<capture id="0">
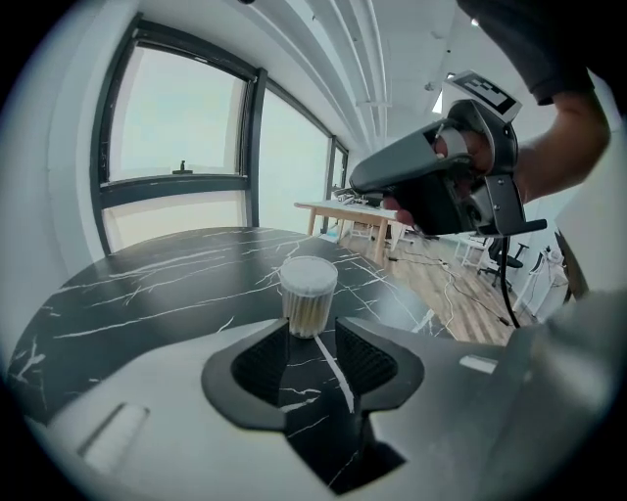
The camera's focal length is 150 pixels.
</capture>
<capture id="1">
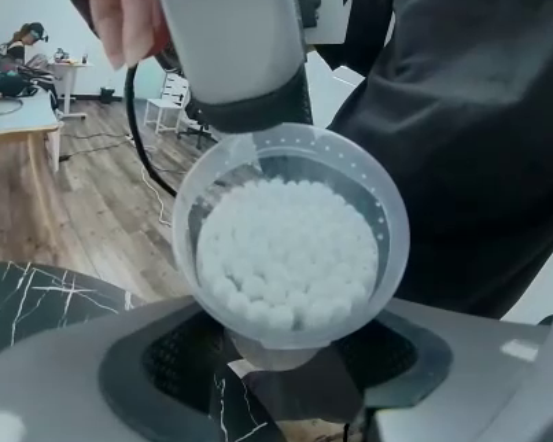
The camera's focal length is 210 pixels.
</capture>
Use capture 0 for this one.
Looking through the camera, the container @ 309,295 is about 4.8 inches away.
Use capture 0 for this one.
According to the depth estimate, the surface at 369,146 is 115.9 inches from the camera.
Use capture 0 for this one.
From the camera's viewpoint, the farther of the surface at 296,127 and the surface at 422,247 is the surface at 422,247.
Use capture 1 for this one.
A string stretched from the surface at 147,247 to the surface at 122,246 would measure 6.4 inches.
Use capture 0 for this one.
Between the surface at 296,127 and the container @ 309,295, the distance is 70.5 inches.
